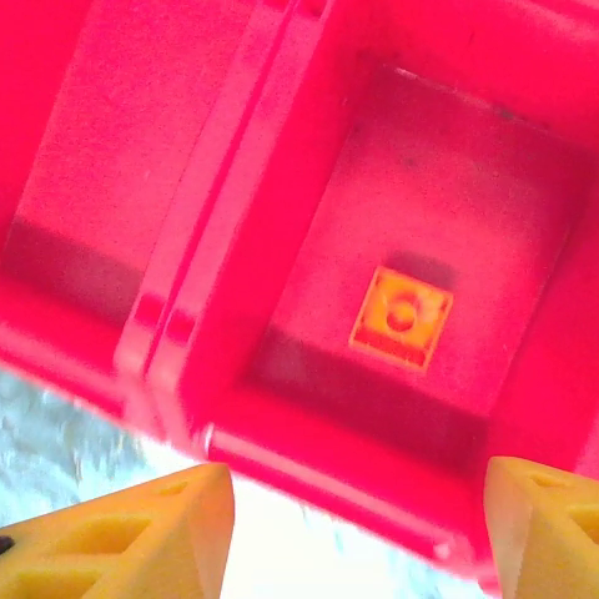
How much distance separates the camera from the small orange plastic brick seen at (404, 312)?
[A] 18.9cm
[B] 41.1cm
A
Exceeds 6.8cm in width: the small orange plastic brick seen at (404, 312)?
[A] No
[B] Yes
A
